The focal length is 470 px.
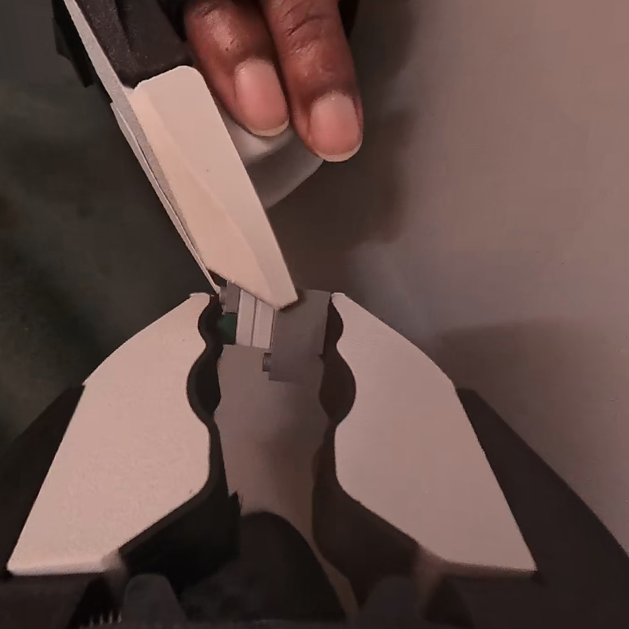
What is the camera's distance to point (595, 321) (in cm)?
13.5

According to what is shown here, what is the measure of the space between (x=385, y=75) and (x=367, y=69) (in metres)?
0.01

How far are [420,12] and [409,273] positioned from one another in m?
0.11

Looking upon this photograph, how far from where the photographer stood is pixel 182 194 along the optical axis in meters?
0.10

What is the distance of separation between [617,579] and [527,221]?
0.11 meters

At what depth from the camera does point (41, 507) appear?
0.215 ft

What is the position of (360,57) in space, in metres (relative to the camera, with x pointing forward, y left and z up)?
(0.220, -0.019, 0.115)

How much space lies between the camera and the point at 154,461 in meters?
0.07

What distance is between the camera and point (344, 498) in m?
0.07

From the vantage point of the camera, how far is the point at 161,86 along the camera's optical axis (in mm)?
95

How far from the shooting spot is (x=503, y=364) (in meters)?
0.15

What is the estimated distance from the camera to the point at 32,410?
0.22 metres

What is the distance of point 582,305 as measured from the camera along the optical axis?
5.45 inches

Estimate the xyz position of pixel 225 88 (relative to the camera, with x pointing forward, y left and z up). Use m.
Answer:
(0.106, 0.020, 0.050)

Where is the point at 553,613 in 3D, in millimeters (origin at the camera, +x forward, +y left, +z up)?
(59, -29, -36)
